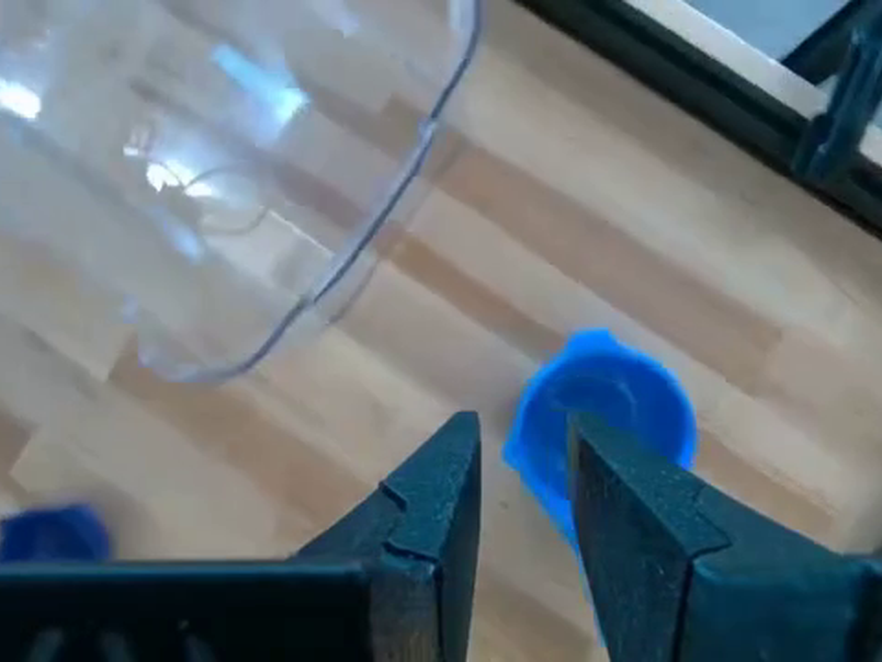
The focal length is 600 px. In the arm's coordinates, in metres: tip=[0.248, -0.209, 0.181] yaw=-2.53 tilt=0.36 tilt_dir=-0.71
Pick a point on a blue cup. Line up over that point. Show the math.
Blue cup: at (601, 379)
Going straight down, the gripper lands at: (528, 368)
Error right in the image: about 0.031 m
Error up in the image: about -0.002 m
Image right, in the arm's axes = (cos(yaw), sin(yaw)) = (cos(-2.53), sin(-2.53)) = (-0.819, -0.574)
Image up, in the arm's axes = (-sin(yaw), cos(yaw)) = (0.574, -0.819)
Move = error right * image right + error up * image up = 0.031 * (-0.819, -0.574) + (-0.002) * (0.574, -0.819) = (-0.027, -0.016) m
Goal = tip + move = (0.248, -0.209) + (-0.027, -0.016) = (0.221, -0.225) m
Length of the move = sqrt((-0.027)^2 + (-0.016)^2) = 0.031 m
Lined up before the move (within 0.02 m)? 0.031 >= 0.02, so no
